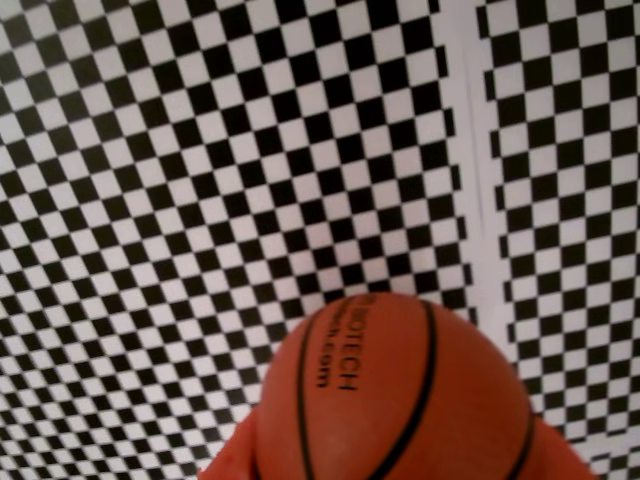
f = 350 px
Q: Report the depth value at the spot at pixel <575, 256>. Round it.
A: 0.10 metres
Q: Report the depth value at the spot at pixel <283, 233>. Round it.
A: 0.10 metres
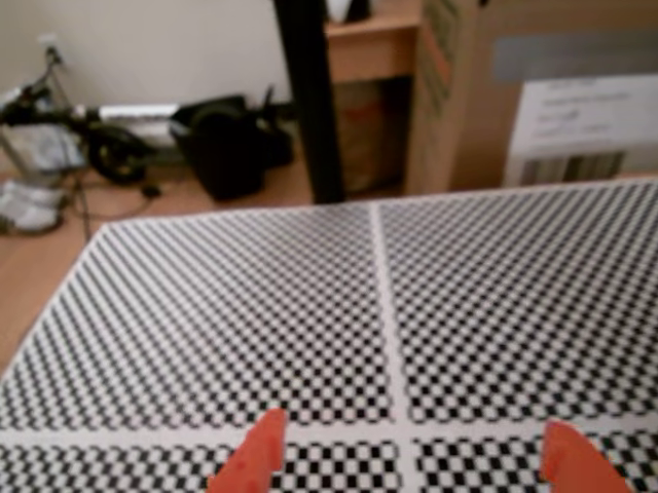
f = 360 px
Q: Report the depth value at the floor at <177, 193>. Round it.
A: 1.14 metres
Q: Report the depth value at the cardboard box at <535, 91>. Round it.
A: 0.40 metres
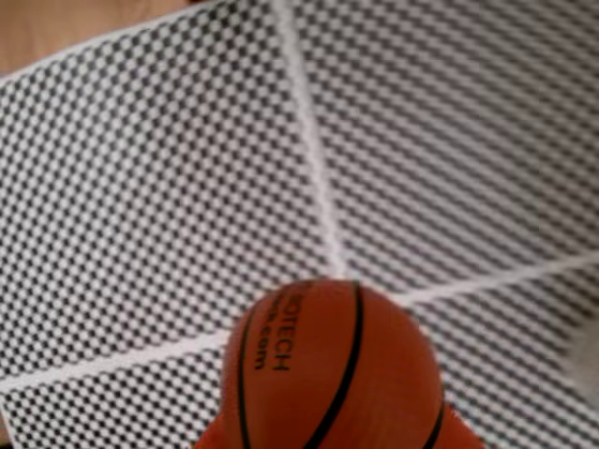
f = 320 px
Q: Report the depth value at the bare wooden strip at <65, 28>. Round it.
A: 0.23 metres
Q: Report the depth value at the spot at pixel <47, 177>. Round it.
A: 0.24 metres
